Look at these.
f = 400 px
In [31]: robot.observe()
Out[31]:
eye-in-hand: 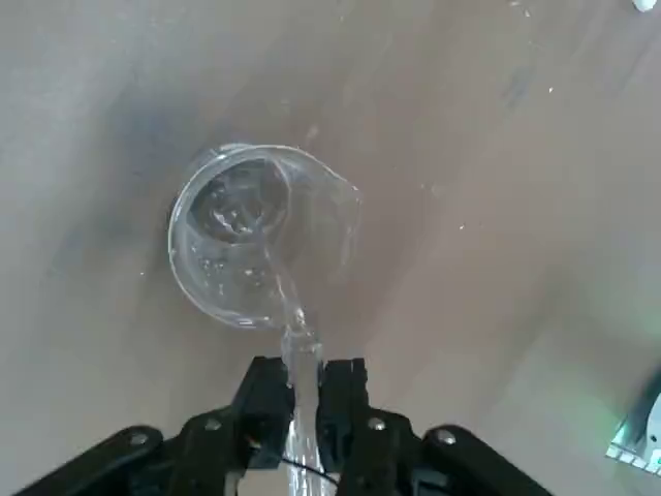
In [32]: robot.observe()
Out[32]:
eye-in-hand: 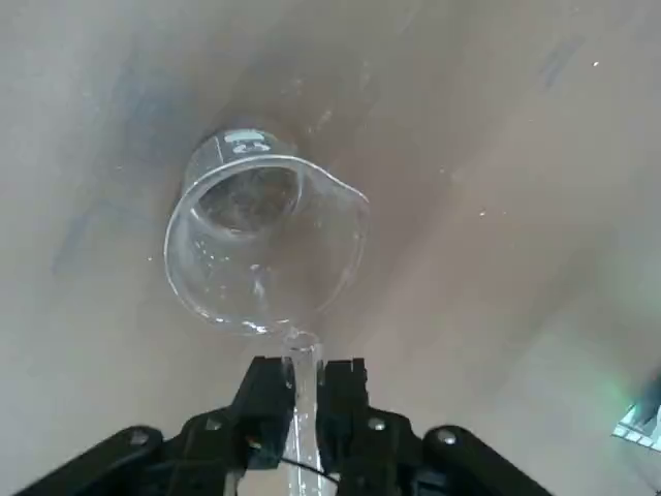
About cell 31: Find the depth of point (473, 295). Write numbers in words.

thirty-five centimetres

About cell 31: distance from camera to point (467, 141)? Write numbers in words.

thirty centimetres

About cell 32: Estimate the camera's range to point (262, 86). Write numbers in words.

twenty-two centimetres

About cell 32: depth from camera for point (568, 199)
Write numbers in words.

thirty-two centimetres

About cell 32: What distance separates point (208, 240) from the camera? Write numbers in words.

twenty-four centimetres

